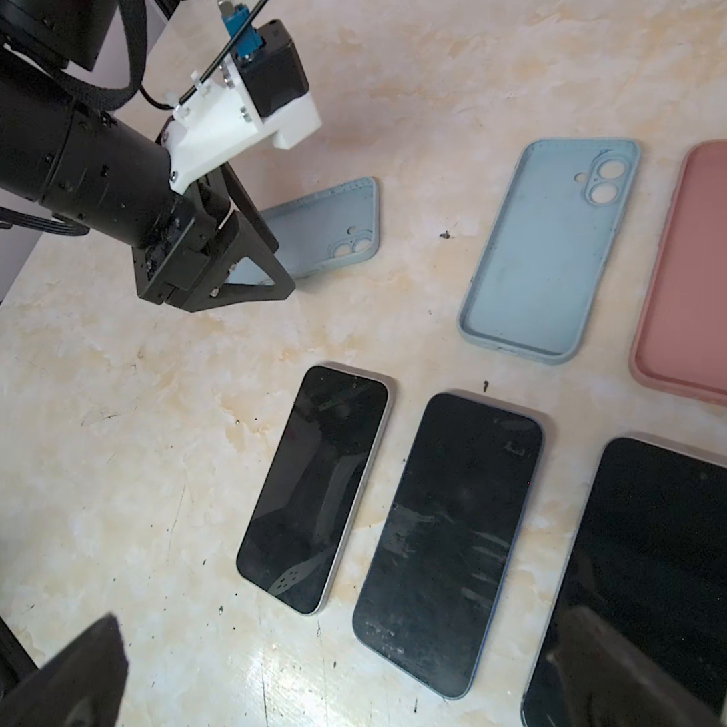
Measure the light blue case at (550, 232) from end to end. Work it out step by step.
Physical span ~ 15.2 cm
Edges: (511, 353), (582, 139)
Span in pixels = sqrt((582 - 511)**2 + (353 - 139)**2) = 225 px
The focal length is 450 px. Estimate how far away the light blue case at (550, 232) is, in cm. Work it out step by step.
Depth = focal length * physical span / span in pixels = 450 * 15.2 / 225 = 30.4 cm
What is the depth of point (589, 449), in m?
0.247
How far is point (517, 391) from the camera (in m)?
0.274
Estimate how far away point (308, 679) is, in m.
0.269
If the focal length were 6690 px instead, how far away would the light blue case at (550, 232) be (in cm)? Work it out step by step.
Depth = focal length * physical span / span in pixels = 6690 * 15.2 / 225 = 451.9 cm
